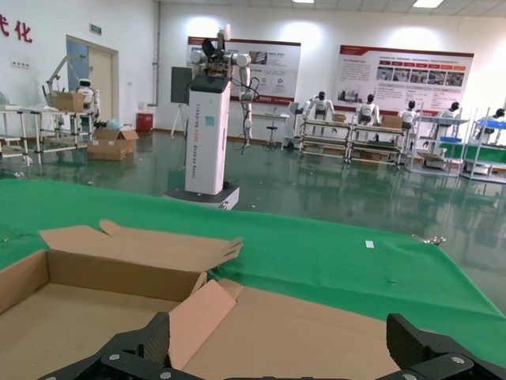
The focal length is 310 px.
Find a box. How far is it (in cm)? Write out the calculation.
Location: (109, 144)
Edges: (87, 143), (133, 145)
Size in pixels = √((133 − 87)² + (145 − 143)²) = 46 px
Actual size ≈ 68.5 cm
Distance from the camera = focal length × actual size ÷ size in pixels = 310 × 68.5 ÷ 46 = 461.6 cm
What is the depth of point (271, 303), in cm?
45.4
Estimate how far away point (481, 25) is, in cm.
565.5
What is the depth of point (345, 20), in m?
6.00
